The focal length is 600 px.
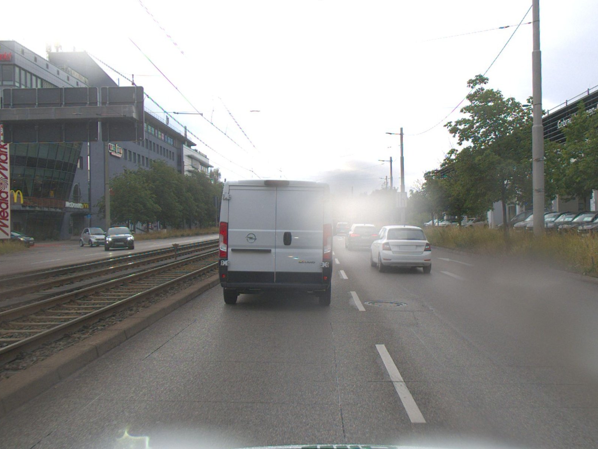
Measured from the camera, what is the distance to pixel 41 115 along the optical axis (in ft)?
102

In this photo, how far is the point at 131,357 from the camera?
6.94 metres

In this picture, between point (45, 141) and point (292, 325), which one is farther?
point (45, 141)

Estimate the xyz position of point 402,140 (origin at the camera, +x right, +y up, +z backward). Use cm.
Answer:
(1151, 885, -6666)

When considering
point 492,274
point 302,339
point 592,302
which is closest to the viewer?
point 302,339

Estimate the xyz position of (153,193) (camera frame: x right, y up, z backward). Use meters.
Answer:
(-17.82, 3.65, -74.29)

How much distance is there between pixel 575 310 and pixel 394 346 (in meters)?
4.94

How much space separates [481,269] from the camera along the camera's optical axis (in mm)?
20287

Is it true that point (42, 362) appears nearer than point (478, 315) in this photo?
Yes

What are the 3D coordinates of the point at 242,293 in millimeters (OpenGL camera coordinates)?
(-927, -1065, -9870)

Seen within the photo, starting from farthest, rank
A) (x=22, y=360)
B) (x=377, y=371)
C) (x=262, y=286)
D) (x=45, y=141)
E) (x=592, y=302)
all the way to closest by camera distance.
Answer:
(x=45, y=141) → (x=592, y=302) → (x=262, y=286) → (x=22, y=360) → (x=377, y=371)

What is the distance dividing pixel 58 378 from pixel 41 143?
97.0 ft

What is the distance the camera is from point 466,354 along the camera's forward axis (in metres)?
7.22

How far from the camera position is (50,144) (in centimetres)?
3229

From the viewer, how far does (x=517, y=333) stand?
28.2 ft

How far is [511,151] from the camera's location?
90.6 ft

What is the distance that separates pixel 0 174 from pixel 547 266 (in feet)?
130

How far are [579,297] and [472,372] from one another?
24.9 feet

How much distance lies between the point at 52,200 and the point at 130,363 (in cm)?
7143

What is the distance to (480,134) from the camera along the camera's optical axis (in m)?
30.5

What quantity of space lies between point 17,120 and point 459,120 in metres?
22.5

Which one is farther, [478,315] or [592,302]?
[592,302]

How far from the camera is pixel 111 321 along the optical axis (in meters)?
9.40
